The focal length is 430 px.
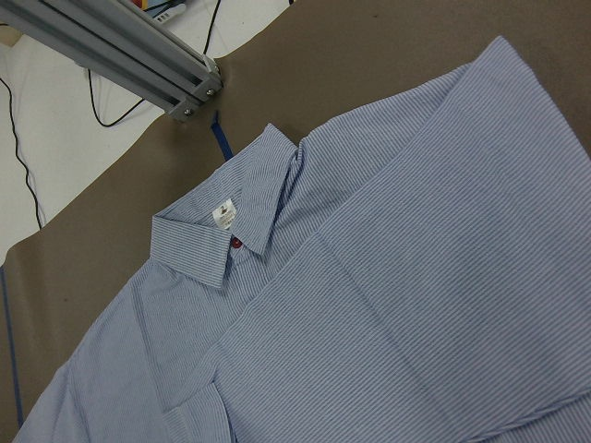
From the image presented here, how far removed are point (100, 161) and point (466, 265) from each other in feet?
2.038

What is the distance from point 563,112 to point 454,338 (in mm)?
169

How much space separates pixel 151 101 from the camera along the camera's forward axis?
1.384 feet

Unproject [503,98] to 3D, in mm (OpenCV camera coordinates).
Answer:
(147, -86, 302)

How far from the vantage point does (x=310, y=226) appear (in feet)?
1.191

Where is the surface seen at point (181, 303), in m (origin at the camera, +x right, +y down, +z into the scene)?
(-0.113, 0.082, 0.419)

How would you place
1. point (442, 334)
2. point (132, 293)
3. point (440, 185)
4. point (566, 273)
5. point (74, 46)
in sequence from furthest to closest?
point (132, 293) → point (74, 46) → point (440, 185) → point (442, 334) → point (566, 273)

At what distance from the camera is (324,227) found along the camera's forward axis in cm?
35.3

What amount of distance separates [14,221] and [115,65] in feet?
1.939

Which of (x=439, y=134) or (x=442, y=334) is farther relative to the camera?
(x=439, y=134)

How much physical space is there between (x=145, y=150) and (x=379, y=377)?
1.159 feet

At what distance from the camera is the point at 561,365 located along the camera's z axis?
25.6 centimetres

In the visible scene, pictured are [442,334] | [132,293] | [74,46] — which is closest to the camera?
[442,334]

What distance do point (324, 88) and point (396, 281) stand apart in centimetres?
18.4

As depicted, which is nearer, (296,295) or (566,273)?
(566,273)

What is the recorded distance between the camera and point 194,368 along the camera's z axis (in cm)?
39.5

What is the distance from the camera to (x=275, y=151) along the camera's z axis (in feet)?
1.250

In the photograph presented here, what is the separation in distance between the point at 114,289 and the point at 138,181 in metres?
0.124

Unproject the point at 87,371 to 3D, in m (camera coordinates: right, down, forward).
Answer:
(-0.230, 0.166, 0.467)

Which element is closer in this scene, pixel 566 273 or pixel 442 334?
pixel 566 273

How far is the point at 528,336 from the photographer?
0.268m

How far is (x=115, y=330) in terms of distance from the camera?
0.458m

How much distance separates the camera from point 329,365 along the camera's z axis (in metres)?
0.328
